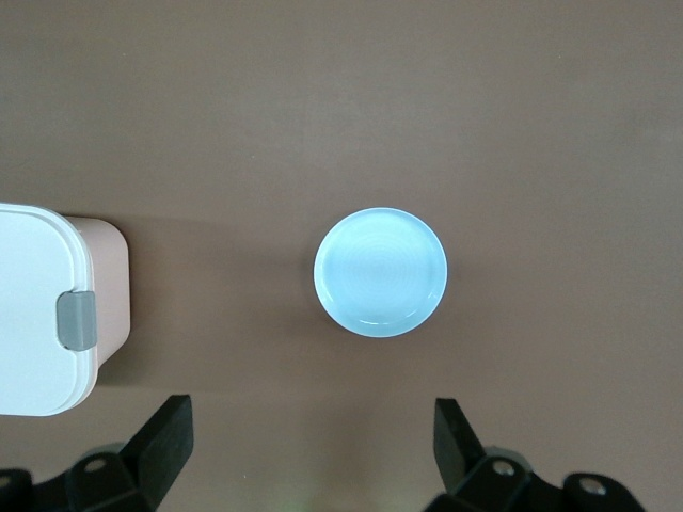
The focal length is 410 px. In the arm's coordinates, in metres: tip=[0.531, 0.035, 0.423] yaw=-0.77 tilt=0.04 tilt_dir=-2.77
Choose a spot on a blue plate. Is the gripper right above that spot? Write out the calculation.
Blue plate: pixel (381, 271)
Where the gripper would land: (338, 253)
Offset right in the picture ≈ 0.060 m
Offset up in the picture ≈ -0.026 m
Picture right, in the arm's axes = (cos(yaw), sin(yaw)) = (cos(-0.77), sin(-0.77)) = (0.718, -0.696)
Picture up, in the arm's axes = (-sin(yaw), cos(yaw)) = (0.696, 0.718)
Move = offset right × picture right + offset up × picture up = 0.060 × (0.718, -0.696) + (-0.026) × (0.696, 0.718) = (0.025, -0.060) m
Goal = tip + move = (0.531, 0.035) + (0.025, -0.060) = (0.556, -0.025) m
Length of the move = √(0.025² + (-0.060)²) = 0.065 m
Lined up (within 0.02 m)? 0.065 ≥ 0.02, so no
